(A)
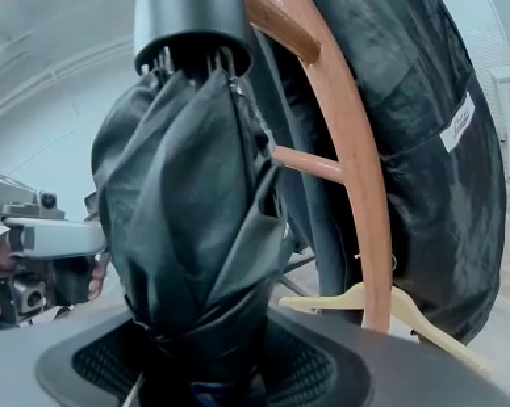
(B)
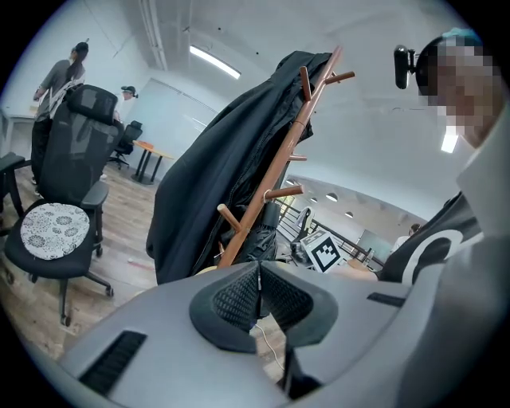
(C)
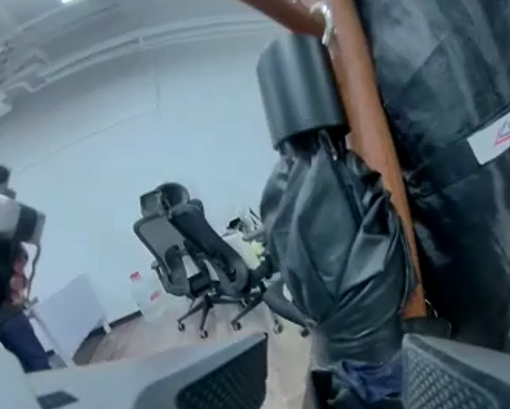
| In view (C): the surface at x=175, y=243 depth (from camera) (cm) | 189.1 |
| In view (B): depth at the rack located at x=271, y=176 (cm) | 28.3 |
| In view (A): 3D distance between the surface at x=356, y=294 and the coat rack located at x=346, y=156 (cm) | 21.9 |
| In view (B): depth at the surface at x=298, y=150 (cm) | 452.0 |
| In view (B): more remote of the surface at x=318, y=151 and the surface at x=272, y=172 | surface at x=318, y=151 |
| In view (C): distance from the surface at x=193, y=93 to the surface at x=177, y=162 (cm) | 85.7 |
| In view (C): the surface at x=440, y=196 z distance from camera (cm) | 9.8 |
